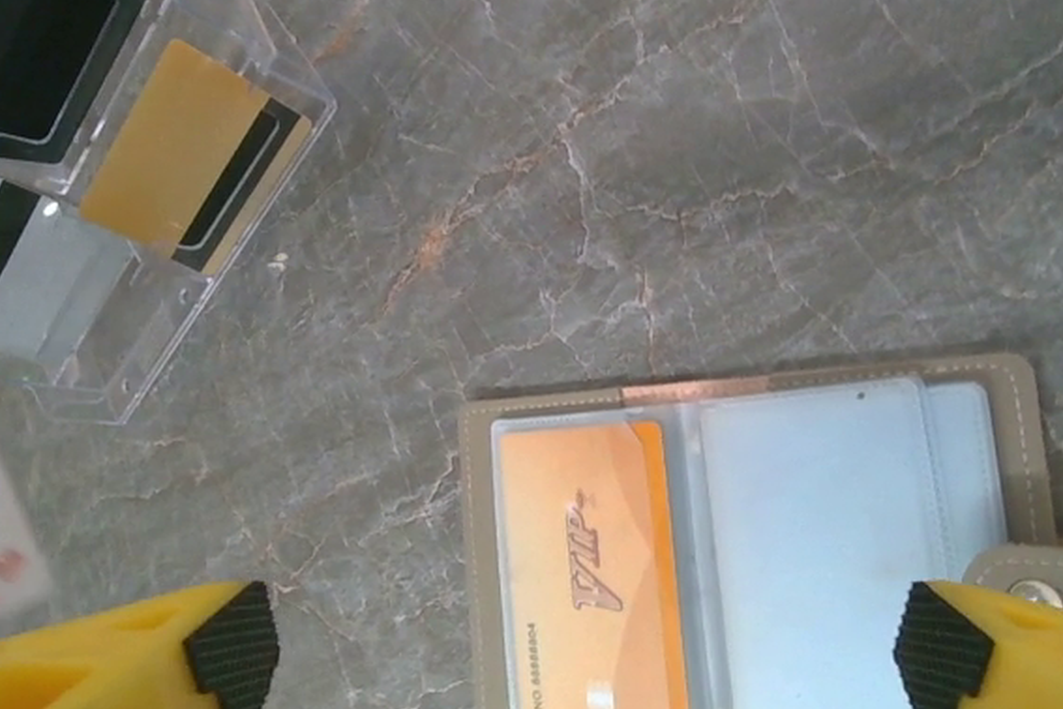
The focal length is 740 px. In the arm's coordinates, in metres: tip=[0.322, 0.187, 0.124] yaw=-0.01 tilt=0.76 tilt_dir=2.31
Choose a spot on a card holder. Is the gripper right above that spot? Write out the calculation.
Card holder: pixel (820, 552)
Spot straight below the gripper: (809, 510)
Gap right in the image ≈ 0.002 m
Gap up in the image ≈ -0.010 m
Image right, in the arm's axes = (cos(yaw), sin(yaw)) = (cos(-0.01), sin(-0.01)) = (1.000, -0.010)
Image up, in the arm's axes = (-sin(yaw), cos(yaw)) = (0.010, 1.000)
Move = gap right × image right + gap up × image up = 0.002 × (1.000, -0.010) + (-0.010) × (0.010, 1.000) = (0.002, -0.010) m
Goal = tip + move = (0.322, 0.187) + (0.002, -0.010) = (0.324, 0.177) m
Length of the move = √(0.002² + (-0.010)²) = 0.010 m
Lined up (within 0.02 m)? 0.010 < 0.02, so yes
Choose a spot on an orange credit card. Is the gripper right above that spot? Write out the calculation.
Orange credit card: pixel (591, 586)
Spot straight below the gripper: (809, 510)
Gap right in the image ≈ -0.061 m
Gap up in the image ≈ -0.026 m
Image right, in the arm's axes = (cos(yaw), sin(yaw)) = (cos(-0.01), sin(-0.01)) = (1.000, -0.010)
Image up, in the arm's axes = (-sin(yaw), cos(yaw)) = (0.010, 1.000)
Move = gap right × image right + gap up × image up = -0.061 × (1.000, -0.010) + (-0.026) × (0.010, 1.000) = (-0.061, -0.025) m
Goal = tip + move = (0.322, 0.187) + (-0.061, -0.025) = (0.261, 0.162) m
Length of the move = √((-0.061)² + (-0.025)²) = 0.066 m
Lined up (within 0.02 m)? 0.066 ≥ 0.02, so no
